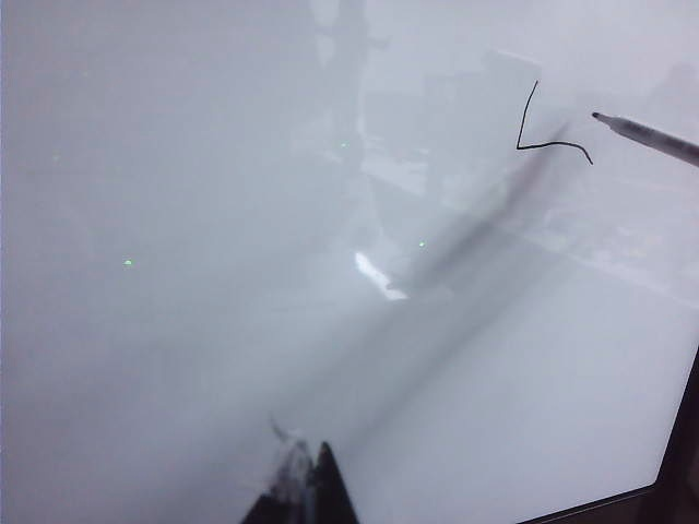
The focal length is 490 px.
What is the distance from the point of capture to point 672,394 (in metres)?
0.629

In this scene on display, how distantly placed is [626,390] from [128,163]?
58.6 centimetres

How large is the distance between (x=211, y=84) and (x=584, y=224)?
365 millimetres

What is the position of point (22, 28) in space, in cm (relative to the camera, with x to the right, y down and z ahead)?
(-17.1, -11.9, 25.0)

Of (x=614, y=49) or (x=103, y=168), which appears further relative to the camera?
(x=614, y=49)

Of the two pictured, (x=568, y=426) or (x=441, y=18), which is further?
(x=568, y=426)

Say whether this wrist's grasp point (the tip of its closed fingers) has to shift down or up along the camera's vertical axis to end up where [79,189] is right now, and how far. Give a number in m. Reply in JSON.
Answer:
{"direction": "up", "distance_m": 0.081}

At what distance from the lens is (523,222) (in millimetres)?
458

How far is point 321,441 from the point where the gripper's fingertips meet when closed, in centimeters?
39.1

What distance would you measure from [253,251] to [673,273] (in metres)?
0.463

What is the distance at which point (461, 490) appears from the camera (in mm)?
562

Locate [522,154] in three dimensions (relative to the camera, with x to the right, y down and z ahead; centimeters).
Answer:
(14.1, -9.4, 42.8)

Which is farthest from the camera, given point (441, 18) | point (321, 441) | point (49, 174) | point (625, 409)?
point (625, 409)

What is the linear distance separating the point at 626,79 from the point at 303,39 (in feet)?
0.982

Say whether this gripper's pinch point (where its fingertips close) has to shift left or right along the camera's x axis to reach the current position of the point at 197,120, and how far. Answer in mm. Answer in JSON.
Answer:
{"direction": "left", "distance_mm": 89}

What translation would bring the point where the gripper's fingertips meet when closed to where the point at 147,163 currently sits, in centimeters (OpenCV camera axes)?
(-11.8, -9.8, 20.5)

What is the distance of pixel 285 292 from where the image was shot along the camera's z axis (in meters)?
0.390

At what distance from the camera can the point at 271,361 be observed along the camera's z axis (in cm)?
41.9

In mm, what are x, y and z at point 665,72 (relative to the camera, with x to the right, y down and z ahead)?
(280, -174, 453)

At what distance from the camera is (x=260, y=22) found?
30.2 cm

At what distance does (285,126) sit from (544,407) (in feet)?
1.403

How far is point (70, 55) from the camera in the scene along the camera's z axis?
258 mm

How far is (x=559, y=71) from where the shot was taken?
41.4cm

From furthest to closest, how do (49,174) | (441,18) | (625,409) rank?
1. (625,409)
2. (441,18)
3. (49,174)

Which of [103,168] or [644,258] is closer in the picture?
[103,168]

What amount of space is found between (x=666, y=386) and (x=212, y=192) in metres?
0.597

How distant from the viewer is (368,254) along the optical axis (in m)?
0.406
